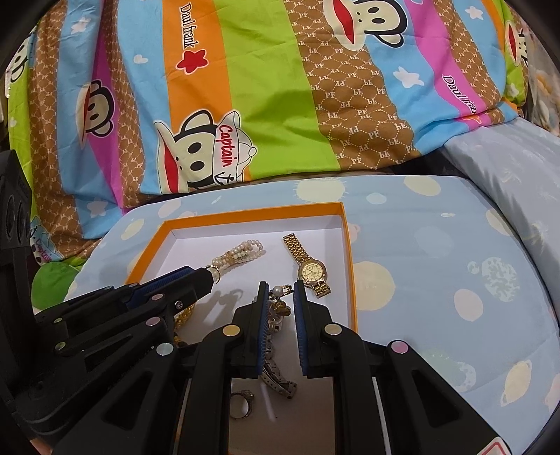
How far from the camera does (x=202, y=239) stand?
23.9cm

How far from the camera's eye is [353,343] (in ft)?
0.23

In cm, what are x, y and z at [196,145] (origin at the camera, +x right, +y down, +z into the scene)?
(-15.8, -16.9, 36.2)

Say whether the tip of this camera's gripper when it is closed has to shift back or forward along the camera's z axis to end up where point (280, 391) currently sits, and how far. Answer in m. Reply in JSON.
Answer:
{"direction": "back", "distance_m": 0.023}

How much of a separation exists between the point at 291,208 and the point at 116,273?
0.829 ft

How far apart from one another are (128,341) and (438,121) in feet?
1.46

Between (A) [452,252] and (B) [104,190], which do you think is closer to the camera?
(A) [452,252]

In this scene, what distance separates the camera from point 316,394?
108 millimetres

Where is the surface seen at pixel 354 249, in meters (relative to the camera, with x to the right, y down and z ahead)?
(0.066, 0.012, 0.187)

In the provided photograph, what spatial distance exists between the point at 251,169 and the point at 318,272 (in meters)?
0.26

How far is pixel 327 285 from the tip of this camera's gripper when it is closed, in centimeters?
5.1

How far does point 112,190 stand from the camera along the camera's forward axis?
45.2cm

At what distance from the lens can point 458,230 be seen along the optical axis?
16.7 centimetres

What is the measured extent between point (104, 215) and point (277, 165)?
50.0cm

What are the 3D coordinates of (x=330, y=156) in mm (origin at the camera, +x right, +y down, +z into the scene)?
(82, -131, 341)

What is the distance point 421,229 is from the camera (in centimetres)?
18.2

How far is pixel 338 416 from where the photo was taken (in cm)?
4.5

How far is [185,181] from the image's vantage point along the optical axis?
15.30 inches

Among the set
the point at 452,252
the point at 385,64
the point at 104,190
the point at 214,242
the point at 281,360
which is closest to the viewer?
the point at 281,360

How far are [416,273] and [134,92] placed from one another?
593 mm

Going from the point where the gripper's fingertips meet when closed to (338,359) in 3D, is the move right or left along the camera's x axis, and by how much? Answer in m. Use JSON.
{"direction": "right", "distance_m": 0.019}

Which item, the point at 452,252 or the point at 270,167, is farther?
the point at 270,167

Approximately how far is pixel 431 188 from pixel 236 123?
333mm

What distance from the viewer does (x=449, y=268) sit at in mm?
143

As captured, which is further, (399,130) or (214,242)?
(399,130)

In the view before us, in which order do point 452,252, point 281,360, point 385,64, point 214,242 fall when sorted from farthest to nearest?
1. point 385,64
2. point 214,242
3. point 452,252
4. point 281,360

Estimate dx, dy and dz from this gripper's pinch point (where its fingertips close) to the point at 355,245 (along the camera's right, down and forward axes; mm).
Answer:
(66, -27, 60)
